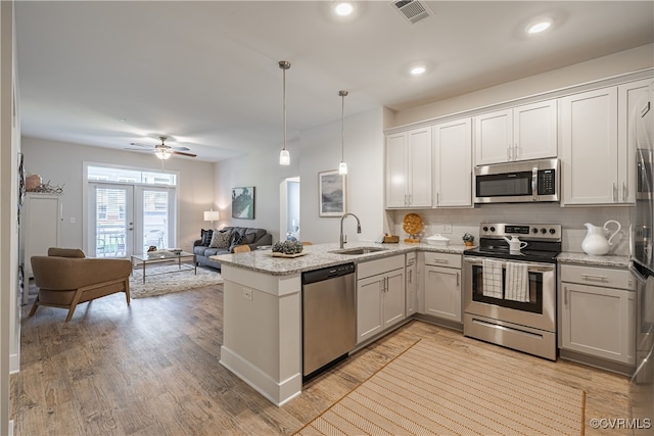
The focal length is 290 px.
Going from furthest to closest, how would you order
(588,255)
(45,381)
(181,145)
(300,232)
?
(181,145) > (300,232) > (588,255) > (45,381)

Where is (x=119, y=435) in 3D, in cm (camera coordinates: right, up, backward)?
(-123, -128, -173)

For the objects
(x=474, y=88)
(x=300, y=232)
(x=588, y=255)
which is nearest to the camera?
(x=588, y=255)

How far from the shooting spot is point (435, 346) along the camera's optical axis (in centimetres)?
291

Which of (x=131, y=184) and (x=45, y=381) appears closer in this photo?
(x=45, y=381)

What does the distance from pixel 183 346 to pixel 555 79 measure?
15.4 ft

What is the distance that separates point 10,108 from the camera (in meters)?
1.57

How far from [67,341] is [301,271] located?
8.99 feet

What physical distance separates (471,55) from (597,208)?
1.93 metres

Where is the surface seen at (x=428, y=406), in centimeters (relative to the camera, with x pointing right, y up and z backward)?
(70, -129, -201)

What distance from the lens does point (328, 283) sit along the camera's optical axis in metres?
2.34

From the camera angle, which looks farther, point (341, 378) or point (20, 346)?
point (20, 346)

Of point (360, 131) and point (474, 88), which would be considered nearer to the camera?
point (474, 88)

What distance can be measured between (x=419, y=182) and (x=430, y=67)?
1.34 m

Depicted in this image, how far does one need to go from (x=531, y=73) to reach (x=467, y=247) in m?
2.00

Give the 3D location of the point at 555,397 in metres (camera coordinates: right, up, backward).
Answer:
(1.63, -1.28, -2.09)

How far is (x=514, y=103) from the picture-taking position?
308 centimetres

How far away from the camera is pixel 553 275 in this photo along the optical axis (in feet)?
8.49

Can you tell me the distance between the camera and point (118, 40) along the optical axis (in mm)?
2564

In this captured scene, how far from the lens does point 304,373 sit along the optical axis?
2.20 meters

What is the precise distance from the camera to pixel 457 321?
319 centimetres

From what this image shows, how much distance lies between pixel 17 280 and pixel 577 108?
612 centimetres

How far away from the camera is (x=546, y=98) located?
2.91 meters
